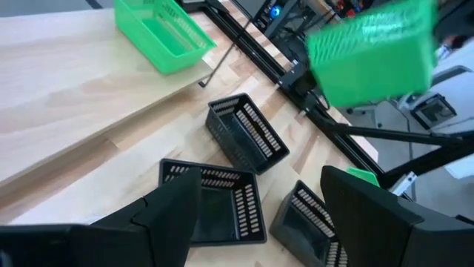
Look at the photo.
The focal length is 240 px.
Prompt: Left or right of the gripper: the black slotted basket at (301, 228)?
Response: right

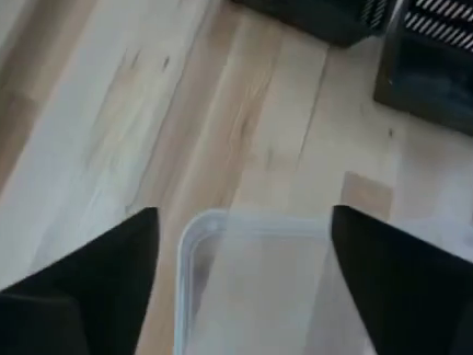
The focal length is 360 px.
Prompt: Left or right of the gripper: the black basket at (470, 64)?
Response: right

